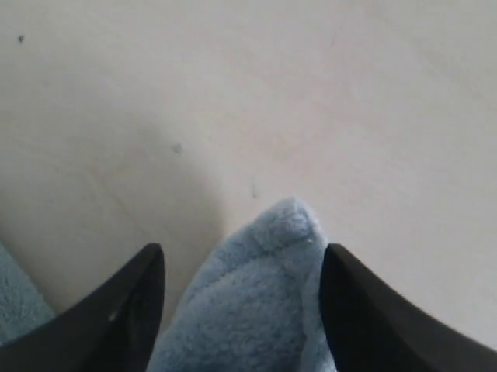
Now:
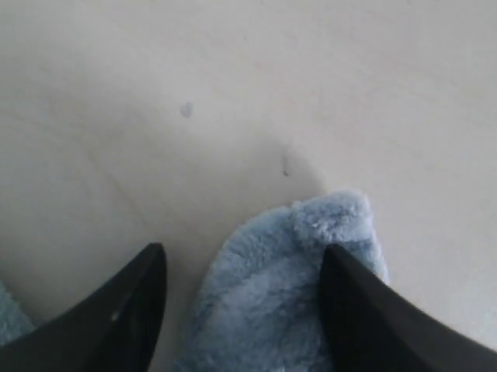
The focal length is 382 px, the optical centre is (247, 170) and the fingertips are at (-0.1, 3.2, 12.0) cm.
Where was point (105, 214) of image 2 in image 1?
[111, 225]
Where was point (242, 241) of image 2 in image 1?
[221, 247]
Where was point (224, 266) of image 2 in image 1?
[208, 267]
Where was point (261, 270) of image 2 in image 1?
[233, 270]
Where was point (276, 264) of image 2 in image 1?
[245, 265]
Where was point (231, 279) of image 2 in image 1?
[212, 277]
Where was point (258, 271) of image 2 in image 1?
[231, 270]
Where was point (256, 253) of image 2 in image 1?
[230, 257]
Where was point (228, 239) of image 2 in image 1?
[214, 249]
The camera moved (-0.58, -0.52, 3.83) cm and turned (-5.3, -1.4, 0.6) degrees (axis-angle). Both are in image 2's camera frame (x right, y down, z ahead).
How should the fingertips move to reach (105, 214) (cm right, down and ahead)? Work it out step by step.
Match in image 1: (111, 225)
Lens distortion: small
With the camera's turn undone = (111, 225) rotated by (5.3, 1.4, -0.6) degrees = (123, 190)
Parallax in y = 190 - 214 = -24 px
Pixels from centre = 190 - 170 = 20 px
Depth = (focal length × move down - pixels from centre × move ahead) / parallax = (382 × (-0.52) - 20 × 3.83) / (-24) = (-198.64 - 76.6) / (-24) = -275.24 / (-24) = 11.5 cm
Right of the camera = (x - centre x) × depth / focal length = (105 - 247) × 11.5 / 382 = -4.3 cm
Down from the camera = (y - centre y) × depth / focal length = (214 - 170) × 11.5 / 382 = 1.3 cm
Offset = (right, down, depth) - fingertips = (-4.3, 1.3, 11.5) - (-0.1, 3.2, 12.0) = (-4.2, -1.9, -0.5) cm
Between the fingers? no
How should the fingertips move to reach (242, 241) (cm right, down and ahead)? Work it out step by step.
Match in image 1: (221, 247)
Lens distortion: small
With the camera's turn undone = (221, 247) rotated by (5.3, 1.4, -0.6) degrees = (231, 211)
Parallax in y = 211 - 241 = -30 px
Pixels from centre = 211 - 170 = 41 px
Depth = (focal length × move down - pixels from centre × move ahead) / parallax = (382 × (-0.52) - 41 × 3.83) / (-30) = (-198.64 - 157.03) / (-30) = -355.67 / (-30) = 11.9 cm
Right of the camera = (x - centre x) × depth / focal length = (242 - 247) × 11.9 / 382 = -0.2 cm
Down from the camera = (y - centre y) × depth / focal length = (241 - 170) × 11.9 / 382 = 2.2 cm
Offset = (right, down, depth) - fingertips = (-0.2, 2.2, 11.9) - (-0.1, 3.2, 12.0) = (-0.1, -1.0, -0.1) cm
Between the fingers? yes
